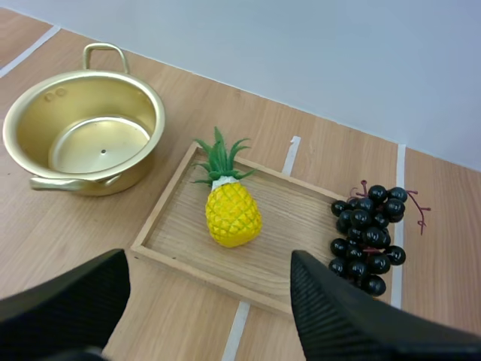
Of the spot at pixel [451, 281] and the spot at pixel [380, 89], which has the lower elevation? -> the spot at pixel [451, 281]
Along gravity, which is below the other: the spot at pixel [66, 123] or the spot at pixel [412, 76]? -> the spot at pixel [66, 123]
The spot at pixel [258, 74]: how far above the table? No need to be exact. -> approximately 4 centimeters
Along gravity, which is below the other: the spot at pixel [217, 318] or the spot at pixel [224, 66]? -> the spot at pixel [217, 318]
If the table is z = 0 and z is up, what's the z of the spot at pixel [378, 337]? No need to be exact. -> approximately 27 centimeters
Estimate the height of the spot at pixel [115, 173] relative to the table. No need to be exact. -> approximately 7 centimeters
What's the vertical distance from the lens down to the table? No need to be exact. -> approximately 33 centimeters
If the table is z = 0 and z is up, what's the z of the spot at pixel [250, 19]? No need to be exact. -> approximately 12 centimeters
